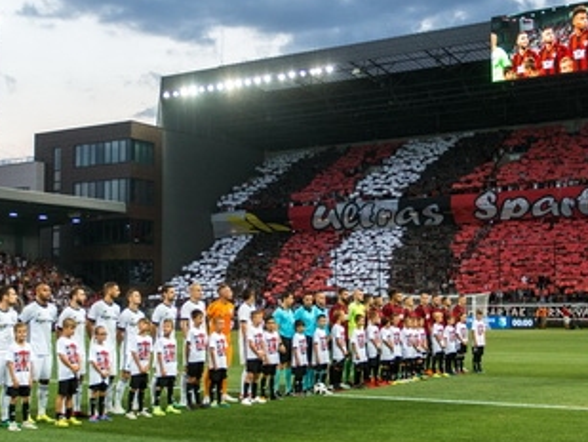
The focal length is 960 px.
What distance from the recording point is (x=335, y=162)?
223 ft

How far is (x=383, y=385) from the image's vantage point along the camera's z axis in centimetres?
1958

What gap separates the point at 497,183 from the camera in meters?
58.4

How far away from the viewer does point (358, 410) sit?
1539 cm

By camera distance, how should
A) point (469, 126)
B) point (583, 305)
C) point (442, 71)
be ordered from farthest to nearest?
point (469, 126), point (442, 71), point (583, 305)

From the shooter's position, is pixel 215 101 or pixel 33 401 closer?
pixel 33 401

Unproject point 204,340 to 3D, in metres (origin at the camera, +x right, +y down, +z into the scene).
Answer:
(-1.46, 1.96, 15.88)

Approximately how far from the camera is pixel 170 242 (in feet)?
211

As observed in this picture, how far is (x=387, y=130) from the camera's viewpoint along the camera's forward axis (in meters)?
68.0

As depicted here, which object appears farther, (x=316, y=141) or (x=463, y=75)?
(x=316, y=141)

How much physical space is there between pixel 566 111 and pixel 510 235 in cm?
1075

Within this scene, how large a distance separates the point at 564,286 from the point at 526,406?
3521cm

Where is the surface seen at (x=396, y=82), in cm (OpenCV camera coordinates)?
(613, -822, 5665)

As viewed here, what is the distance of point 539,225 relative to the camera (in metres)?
55.0

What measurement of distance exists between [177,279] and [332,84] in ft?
54.1

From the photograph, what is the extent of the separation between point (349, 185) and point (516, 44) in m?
19.8

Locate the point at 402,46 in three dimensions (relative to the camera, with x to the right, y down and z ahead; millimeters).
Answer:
(5945, -9535, 52057)

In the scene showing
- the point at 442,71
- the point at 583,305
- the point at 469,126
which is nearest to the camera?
the point at 583,305

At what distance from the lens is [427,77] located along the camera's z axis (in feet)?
183

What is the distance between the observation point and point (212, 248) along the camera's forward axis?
65.9 metres

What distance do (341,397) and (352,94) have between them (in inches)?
1715

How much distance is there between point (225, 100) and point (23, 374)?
159 ft
